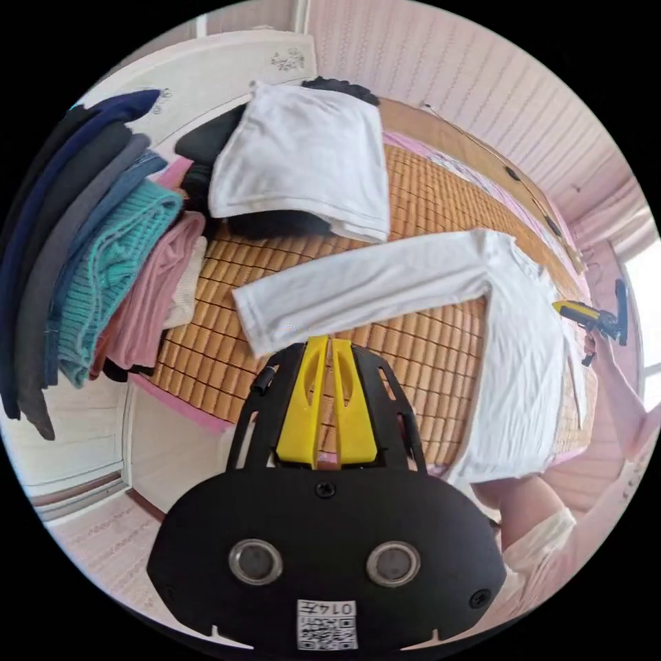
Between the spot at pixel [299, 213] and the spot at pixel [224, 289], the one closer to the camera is the spot at pixel [299, 213].
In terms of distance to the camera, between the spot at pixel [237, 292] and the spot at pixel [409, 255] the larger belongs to the spot at pixel [409, 255].
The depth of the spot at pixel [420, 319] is 30.9 cm.
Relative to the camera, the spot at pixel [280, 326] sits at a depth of 27.9 cm.
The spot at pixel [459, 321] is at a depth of 31.8 cm.
